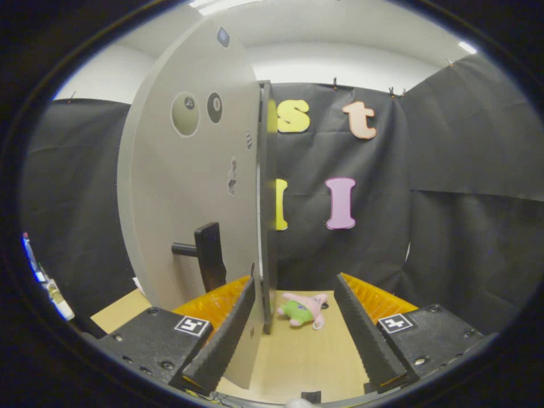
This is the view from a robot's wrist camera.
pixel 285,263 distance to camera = 998 mm
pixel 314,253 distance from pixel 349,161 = 601 mm
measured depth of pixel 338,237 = 942 mm
